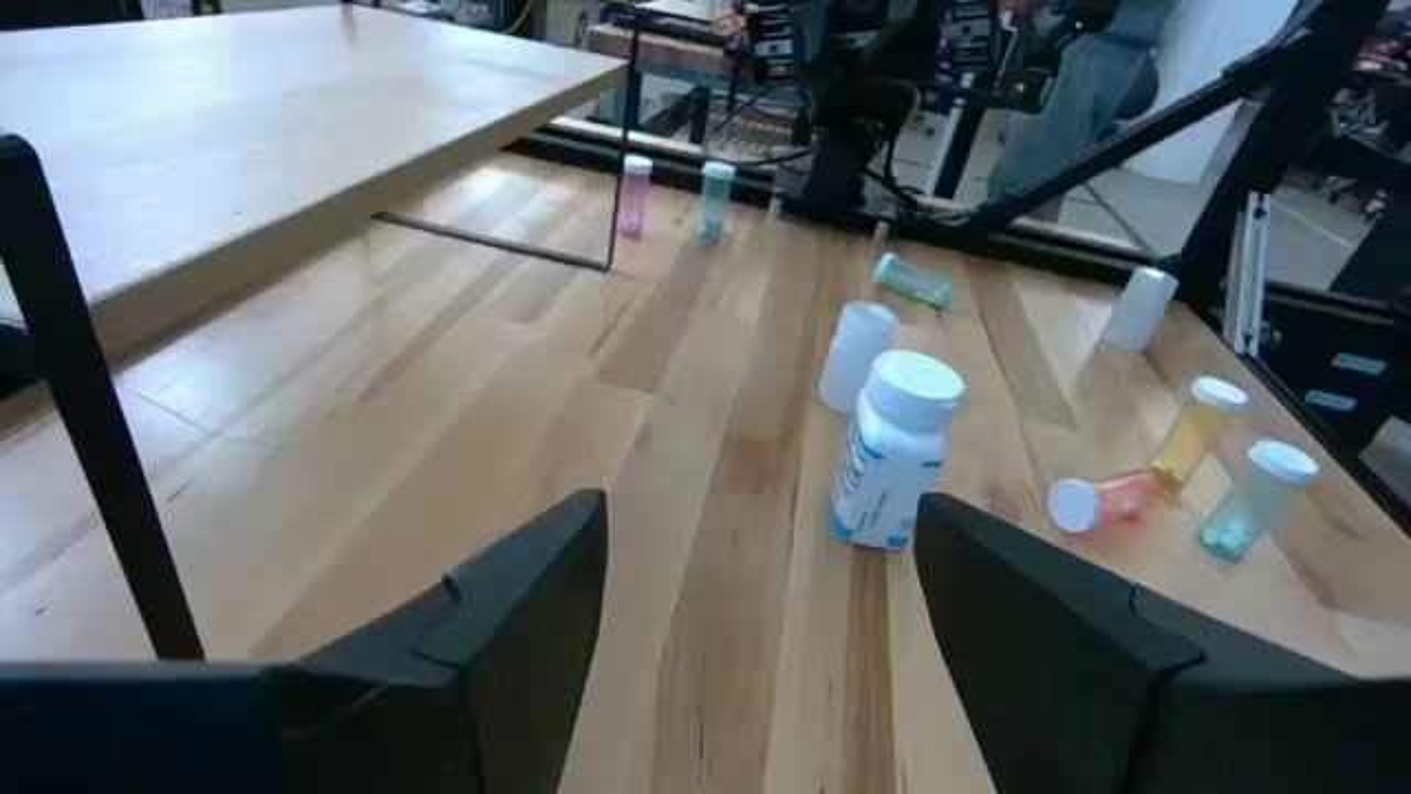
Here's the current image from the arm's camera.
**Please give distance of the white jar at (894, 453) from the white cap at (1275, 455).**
Roughly 204 mm in a straight line.

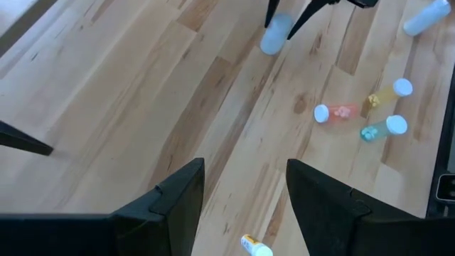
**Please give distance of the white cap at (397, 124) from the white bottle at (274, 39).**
Roughly 210 mm in a straight line.

